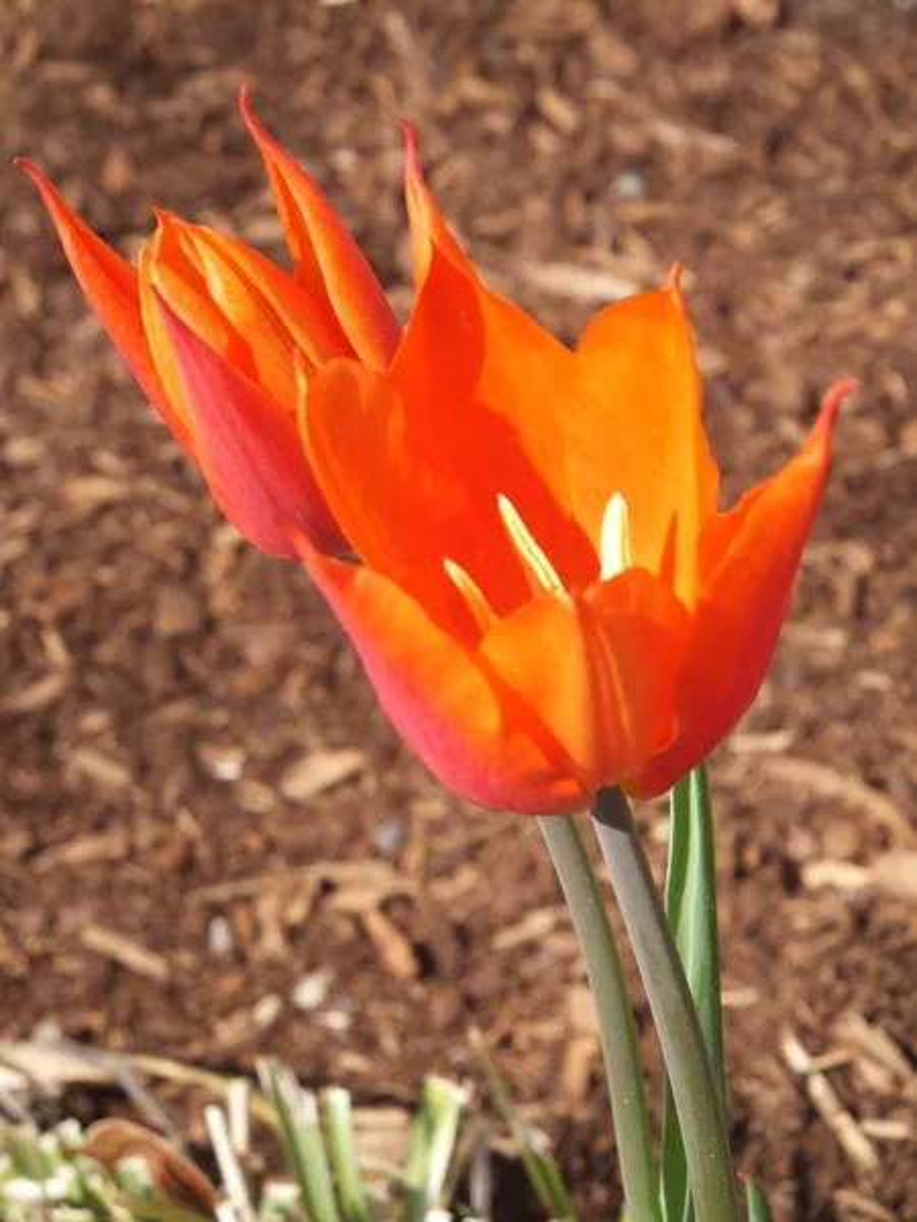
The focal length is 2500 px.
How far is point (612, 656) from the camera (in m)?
0.322
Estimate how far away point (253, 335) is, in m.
0.355
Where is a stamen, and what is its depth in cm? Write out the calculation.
Pixel: (528, 550)
Endpoints: (498, 497), (555, 591)
Size in pixels = √((555 - 498)² + (591 - 497)²) = 110 px
Physical size ≈ 1.6 cm
Distance from the camera = focal length · physical size / size in pixels = 2500 · 1.6 / 110 = 36.4 cm
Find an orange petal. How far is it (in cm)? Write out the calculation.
Pixel: (742, 601)
Endpoints: (657, 793), (848, 381)
Size in pixels = √((848 - 657)² + (793 - 381)²) = 454 px
Physical size ≈ 5.9 cm
Distance from the camera = focal length · physical size / size in pixels = 2500 · 5.9 / 454 = 32.5 cm
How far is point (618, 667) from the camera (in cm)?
32.2
